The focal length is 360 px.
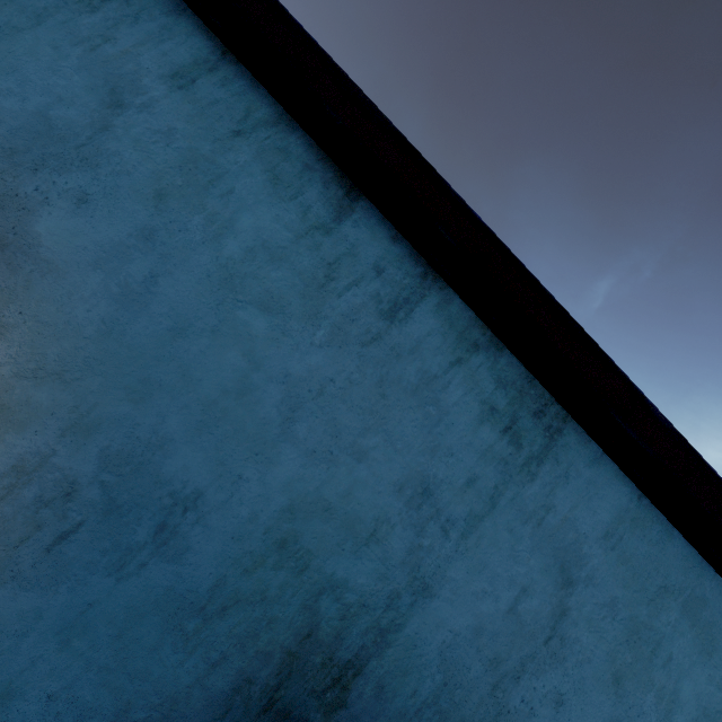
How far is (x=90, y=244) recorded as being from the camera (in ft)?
4.16

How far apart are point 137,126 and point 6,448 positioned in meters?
1.21

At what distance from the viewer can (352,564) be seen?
4.15ft

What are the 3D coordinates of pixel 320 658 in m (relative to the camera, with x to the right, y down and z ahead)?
(-0.13, 0.99, 1.20)

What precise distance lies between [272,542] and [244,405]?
0.47 m

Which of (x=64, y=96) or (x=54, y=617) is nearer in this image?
(x=54, y=617)

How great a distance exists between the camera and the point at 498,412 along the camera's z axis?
1.45 m

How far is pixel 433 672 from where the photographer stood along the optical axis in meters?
1.26

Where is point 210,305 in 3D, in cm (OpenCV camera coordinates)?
(-55, -20, 131)

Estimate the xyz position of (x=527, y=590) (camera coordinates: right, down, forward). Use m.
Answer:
(0.63, 0.87, 1.36)

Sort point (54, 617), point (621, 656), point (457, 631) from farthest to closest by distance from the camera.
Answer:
point (621, 656), point (457, 631), point (54, 617)

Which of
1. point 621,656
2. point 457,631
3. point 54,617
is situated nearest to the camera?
point 54,617

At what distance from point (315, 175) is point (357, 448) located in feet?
3.59

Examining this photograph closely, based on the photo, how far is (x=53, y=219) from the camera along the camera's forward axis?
4.13 ft

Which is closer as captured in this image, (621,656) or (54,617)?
(54,617)

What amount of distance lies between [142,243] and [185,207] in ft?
0.67

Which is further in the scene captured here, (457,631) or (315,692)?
(457,631)

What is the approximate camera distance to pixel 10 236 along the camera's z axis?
48.3 inches

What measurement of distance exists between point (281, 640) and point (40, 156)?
6.13ft

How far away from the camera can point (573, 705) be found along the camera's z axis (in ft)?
4.35

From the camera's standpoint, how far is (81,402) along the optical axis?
3.91 feet

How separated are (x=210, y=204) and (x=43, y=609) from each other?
1.42 metres

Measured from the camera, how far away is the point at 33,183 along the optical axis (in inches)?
49.8
